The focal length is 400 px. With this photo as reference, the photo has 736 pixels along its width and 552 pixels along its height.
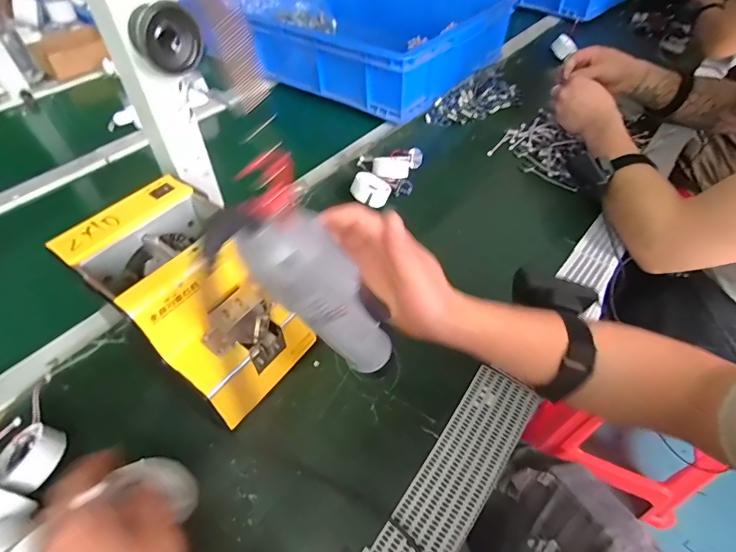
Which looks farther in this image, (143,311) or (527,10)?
(527,10)

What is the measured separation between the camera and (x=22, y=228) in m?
0.576

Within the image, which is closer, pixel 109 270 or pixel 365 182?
pixel 109 270

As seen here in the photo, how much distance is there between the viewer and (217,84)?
1.089 m

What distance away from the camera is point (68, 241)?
1.094 feet

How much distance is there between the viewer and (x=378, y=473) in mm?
350

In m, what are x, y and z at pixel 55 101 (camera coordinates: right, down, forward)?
(-0.707, -0.395, 0.907)

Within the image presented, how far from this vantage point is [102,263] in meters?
0.341

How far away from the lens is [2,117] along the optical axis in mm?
795

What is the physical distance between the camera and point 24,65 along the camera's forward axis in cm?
85.0

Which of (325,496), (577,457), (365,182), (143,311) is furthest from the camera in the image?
(577,457)

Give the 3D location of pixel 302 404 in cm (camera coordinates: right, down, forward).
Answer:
(-6.4, 12.6, 39.3)

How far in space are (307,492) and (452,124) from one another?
2.133ft

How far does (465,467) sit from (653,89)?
2.474ft

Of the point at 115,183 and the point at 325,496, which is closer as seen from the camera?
the point at 325,496

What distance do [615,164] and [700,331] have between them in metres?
0.257

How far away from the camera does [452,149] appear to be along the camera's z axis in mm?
691

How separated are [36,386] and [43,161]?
27.42 inches

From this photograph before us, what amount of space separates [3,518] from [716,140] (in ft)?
4.449

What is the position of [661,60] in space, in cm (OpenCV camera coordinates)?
(75.3, -55.1, 102.9)

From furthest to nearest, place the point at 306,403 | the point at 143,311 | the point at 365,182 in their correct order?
1. the point at 365,182
2. the point at 306,403
3. the point at 143,311

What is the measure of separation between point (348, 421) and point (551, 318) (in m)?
0.207

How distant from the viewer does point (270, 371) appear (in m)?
0.399
